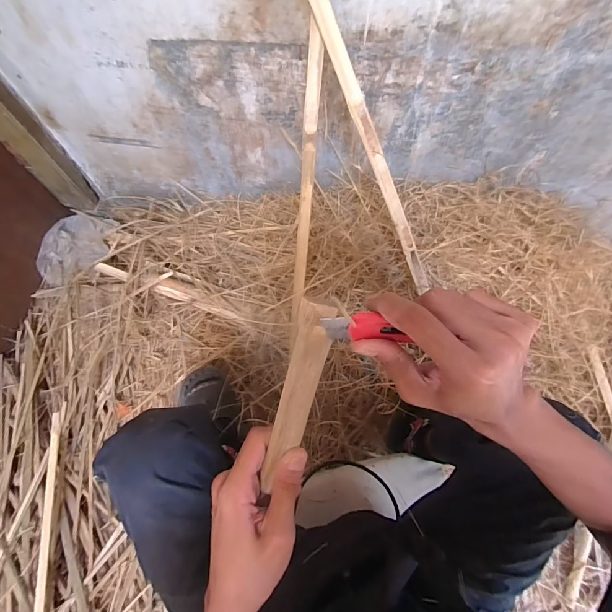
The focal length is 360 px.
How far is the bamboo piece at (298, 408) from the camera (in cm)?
28.0
